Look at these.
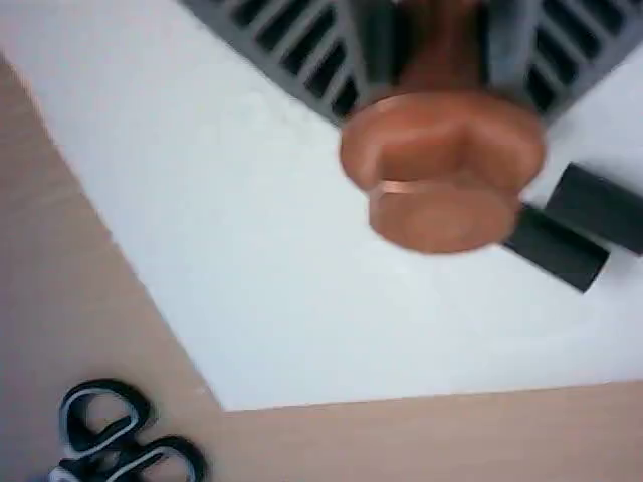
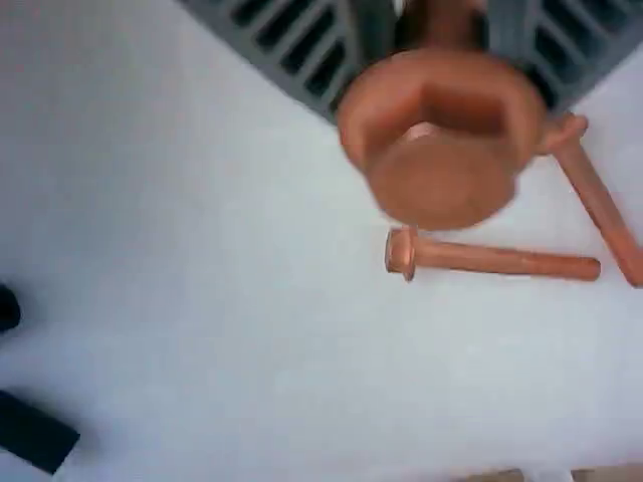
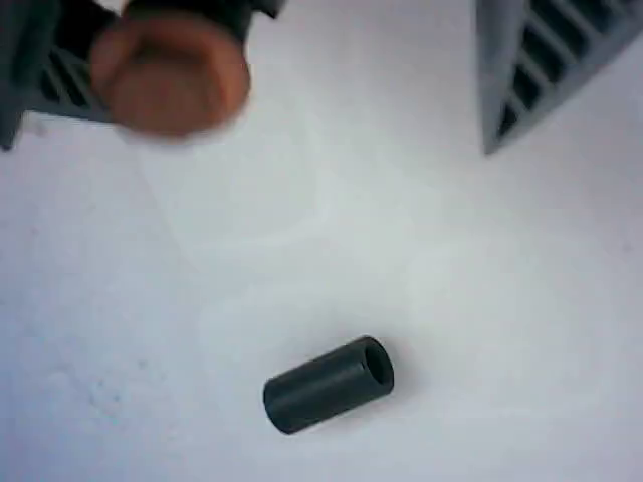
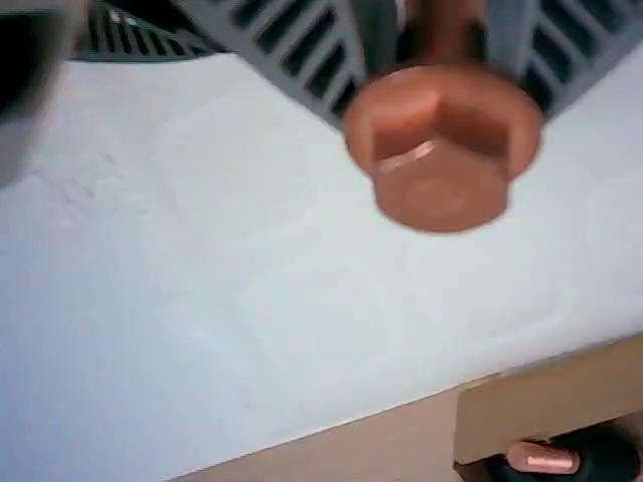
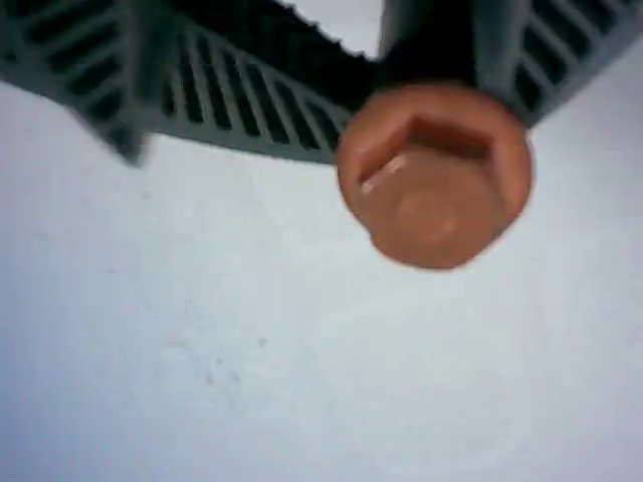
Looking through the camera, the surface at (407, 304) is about 24.1 centimeters away.
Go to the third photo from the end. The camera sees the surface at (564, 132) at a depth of 31.3 centimeters.
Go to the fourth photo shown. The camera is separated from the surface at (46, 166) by 32.1 centimeters.
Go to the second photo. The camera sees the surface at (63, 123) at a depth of 34.8 centimeters.
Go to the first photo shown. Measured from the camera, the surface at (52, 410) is 23.5 centimeters away.
